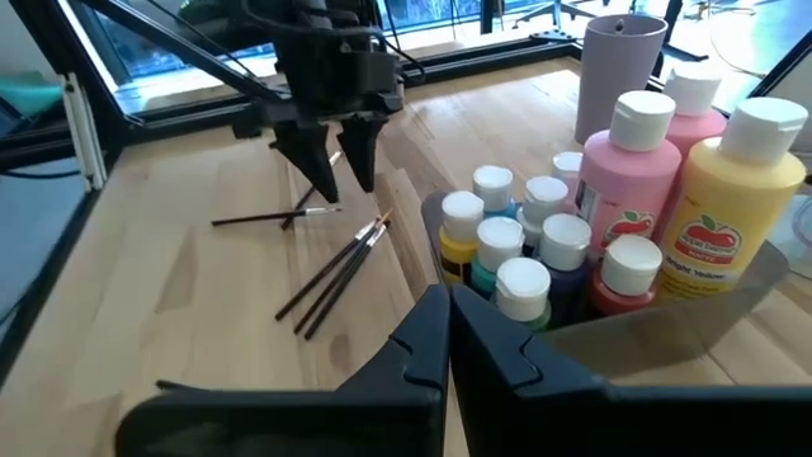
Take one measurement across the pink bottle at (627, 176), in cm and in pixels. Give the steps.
Physical span ≈ 8.1 cm
Endpoints: (616, 238), (644, 92)
Span in the image = sqrt((644 - 616)^2 + (238 - 92)^2) = 149 px
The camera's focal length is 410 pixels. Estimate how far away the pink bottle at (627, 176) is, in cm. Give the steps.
Depth = focal length * physical span / span in the image = 410 * 8.1 / 149 = 22.3 cm
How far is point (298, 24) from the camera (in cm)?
32.3
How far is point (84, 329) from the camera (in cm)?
34.3
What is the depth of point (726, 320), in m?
0.247
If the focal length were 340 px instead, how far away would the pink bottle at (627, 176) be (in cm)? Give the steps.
Depth = focal length * physical span / span in the image = 340 * 8.1 / 149 = 18.5 cm
